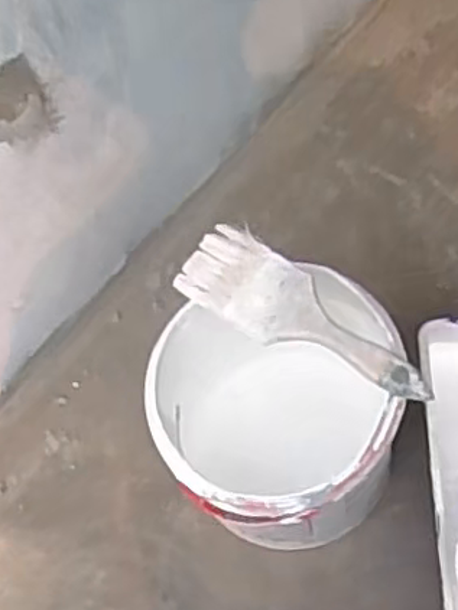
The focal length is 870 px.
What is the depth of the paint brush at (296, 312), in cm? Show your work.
Edges: (195, 250), (425, 402)
True size across the view ≈ 19.1 cm
Size in pixels = sqrt((425 - 195)^2 + (402 - 250)^2) = 276 px
Distance = focal length * true size / size in pixels = 870 * 19.1 / 276 = 60.2 cm
